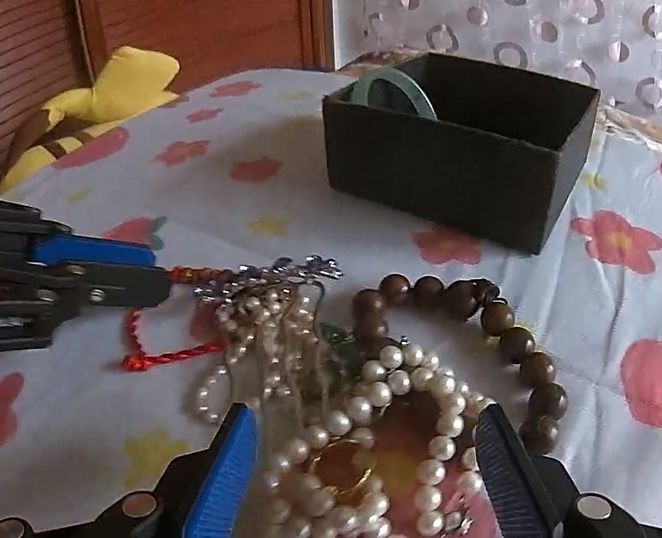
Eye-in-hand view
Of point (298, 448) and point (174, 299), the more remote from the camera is point (174, 299).
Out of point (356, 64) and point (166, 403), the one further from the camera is point (356, 64).
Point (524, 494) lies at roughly 7.7 centimetres from the camera.
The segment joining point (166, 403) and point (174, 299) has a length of 5.8 centimetres.
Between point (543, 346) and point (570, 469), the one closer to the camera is point (570, 469).
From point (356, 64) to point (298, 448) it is 137.7 centimetres.
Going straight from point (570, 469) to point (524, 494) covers 6.7 centimetres.
